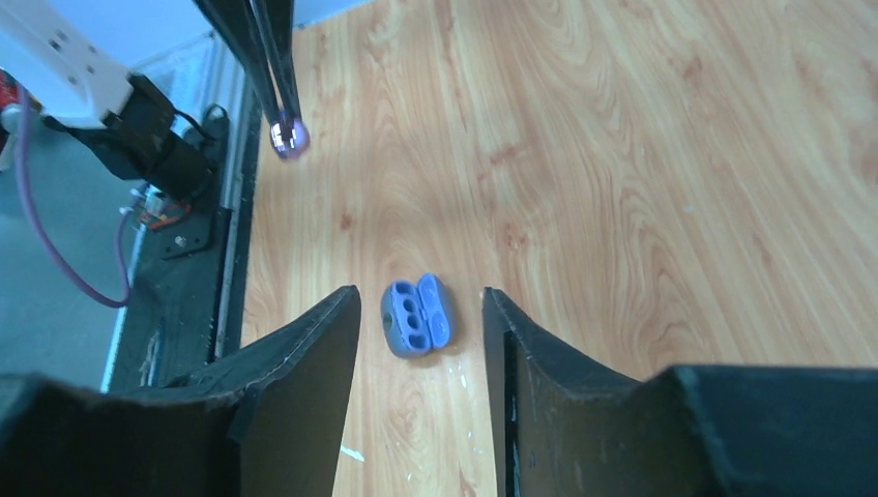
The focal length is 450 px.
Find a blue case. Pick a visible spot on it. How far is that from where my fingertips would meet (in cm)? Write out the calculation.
Where the fingertips would meet: pixel (416, 300), depth ≈ 14.9 cm
Blue case: pixel (415, 305), depth ≈ 36.1 cm
Ahead = object depth - fingertip depth = 36.1 - 14.9 = 21.2 cm
Right of the fingertips ≈ -0.9 cm
Down from the fingertips ≈ 3.1 cm
Straight-line distance = √(ahead² + right² + down²) = √(21.2² + (-0.9)² + 3.1²) = 21.4 cm
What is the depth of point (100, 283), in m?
0.524
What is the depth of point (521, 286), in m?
0.360
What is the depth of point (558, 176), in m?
0.393
